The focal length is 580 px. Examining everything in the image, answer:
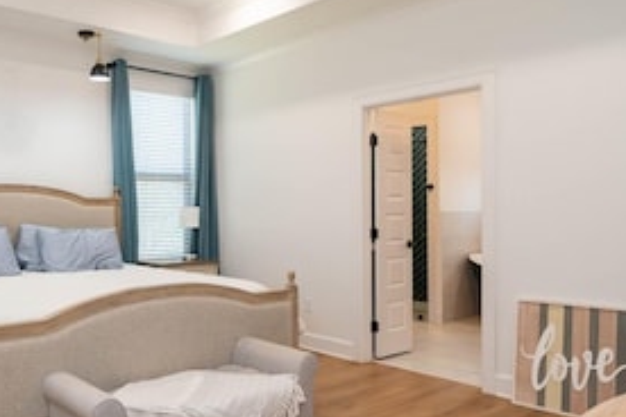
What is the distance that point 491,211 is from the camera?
159 inches

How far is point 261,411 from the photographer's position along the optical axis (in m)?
2.58

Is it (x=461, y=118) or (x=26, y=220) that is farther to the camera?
(x=461, y=118)

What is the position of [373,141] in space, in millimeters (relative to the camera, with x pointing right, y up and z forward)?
(421, 532, 4805)

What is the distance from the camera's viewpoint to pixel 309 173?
5.08 metres

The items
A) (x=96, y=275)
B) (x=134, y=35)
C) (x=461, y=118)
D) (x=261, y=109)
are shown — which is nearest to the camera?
(x=96, y=275)

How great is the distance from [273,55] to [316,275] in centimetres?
204

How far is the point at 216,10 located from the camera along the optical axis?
4.94 meters

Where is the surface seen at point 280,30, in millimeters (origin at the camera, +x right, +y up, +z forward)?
(-318, 1467, 4830)

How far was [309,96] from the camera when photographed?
16.6 feet

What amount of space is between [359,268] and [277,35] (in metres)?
2.06

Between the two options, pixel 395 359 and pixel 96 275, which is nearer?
pixel 96 275

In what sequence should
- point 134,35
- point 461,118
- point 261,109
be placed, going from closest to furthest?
point 134,35 → point 261,109 → point 461,118

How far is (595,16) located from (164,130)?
11.7 ft

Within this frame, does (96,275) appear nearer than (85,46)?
Yes

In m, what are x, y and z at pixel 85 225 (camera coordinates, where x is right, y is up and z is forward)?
(-2.00, -0.15, 4.75)

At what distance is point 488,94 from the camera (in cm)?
405

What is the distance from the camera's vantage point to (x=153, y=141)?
5.44 metres

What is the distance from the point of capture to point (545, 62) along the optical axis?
12.7ft

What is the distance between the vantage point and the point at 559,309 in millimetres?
3789

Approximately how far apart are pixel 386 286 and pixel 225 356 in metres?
2.08

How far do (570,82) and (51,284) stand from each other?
3.34 metres

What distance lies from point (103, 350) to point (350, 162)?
2739 mm
